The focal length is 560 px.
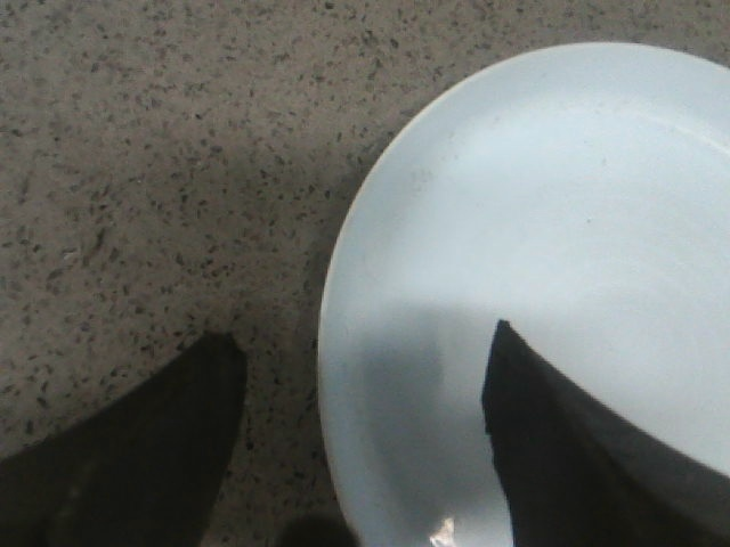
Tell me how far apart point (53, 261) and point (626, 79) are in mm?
184

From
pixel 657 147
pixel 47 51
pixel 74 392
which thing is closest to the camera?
pixel 74 392

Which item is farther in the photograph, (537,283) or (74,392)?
(537,283)

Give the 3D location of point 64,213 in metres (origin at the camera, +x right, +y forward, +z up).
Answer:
(-0.083, 0.156, 0.010)

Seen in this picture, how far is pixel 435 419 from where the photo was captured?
15.7 cm

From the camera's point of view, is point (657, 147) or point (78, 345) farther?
point (657, 147)

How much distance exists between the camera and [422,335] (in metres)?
0.163

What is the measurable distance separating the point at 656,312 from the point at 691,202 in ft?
0.135

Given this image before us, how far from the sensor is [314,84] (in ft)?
0.582

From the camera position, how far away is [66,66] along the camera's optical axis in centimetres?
16.7

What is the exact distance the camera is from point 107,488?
0.237 ft

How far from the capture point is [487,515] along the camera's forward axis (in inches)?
6.01

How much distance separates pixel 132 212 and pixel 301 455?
0.082 m

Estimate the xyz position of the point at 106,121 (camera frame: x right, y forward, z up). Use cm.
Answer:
(-7.6, 16.5, 3.7)

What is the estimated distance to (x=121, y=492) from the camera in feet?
0.247

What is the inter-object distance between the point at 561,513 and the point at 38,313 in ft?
0.439

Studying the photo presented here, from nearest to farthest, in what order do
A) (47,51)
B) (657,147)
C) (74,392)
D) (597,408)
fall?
(597,408)
(74,392)
(47,51)
(657,147)

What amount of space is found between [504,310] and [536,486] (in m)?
0.076

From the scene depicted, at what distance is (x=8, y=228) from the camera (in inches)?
6.03

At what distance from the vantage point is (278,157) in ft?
0.556

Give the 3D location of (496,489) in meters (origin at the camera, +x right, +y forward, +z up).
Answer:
(0.036, 0.155, -0.066)

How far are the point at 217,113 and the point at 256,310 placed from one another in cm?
6.2

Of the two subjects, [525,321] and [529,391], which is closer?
[529,391]
